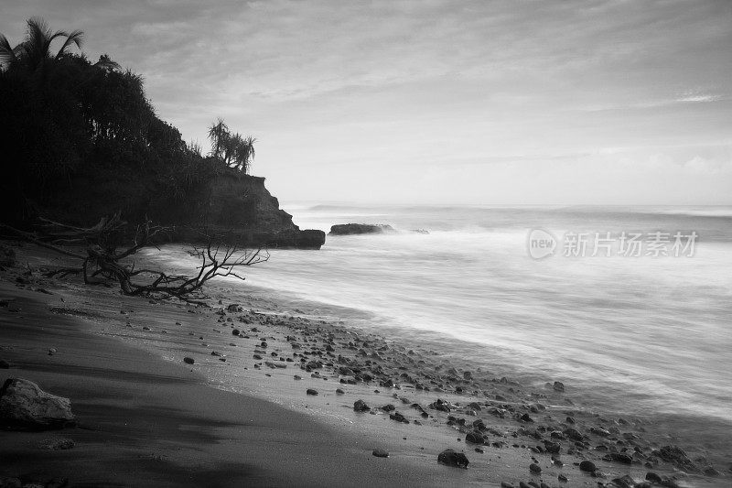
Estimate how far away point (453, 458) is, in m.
3.365
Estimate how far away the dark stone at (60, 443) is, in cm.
243.5
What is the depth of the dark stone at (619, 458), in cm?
416.0
